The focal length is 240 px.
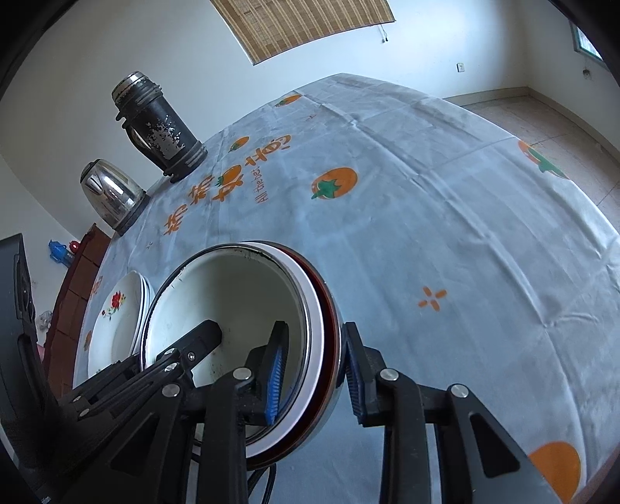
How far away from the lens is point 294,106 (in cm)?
49.0

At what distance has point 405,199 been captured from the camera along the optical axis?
7.90 inches

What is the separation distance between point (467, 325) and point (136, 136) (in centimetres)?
72.3

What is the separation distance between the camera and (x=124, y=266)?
40.5 cm

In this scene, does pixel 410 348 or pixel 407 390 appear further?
pixel 410 348

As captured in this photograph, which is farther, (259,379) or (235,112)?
(235,112)

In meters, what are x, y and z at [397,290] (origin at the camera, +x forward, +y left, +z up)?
(0.160, -0.060, -0.017)

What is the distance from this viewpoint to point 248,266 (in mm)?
125

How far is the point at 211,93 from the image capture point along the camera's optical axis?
1278 mm

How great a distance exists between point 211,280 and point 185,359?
0.167ft

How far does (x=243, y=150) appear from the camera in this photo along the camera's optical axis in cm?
43.1

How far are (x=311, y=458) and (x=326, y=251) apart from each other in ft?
0.535

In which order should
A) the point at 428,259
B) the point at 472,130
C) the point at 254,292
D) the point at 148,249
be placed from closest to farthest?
1. the point at 254,292
2. the point at 428,259
3. the point at 472,130
4. the point at 148,249

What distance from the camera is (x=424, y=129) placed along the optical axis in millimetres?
250

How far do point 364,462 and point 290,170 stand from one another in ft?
1.060

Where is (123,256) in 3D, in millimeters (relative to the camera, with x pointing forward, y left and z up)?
(446, 459, 26)

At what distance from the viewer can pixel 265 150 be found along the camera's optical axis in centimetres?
38.2

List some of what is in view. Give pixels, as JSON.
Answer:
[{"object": "floor", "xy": [543, 113]}]
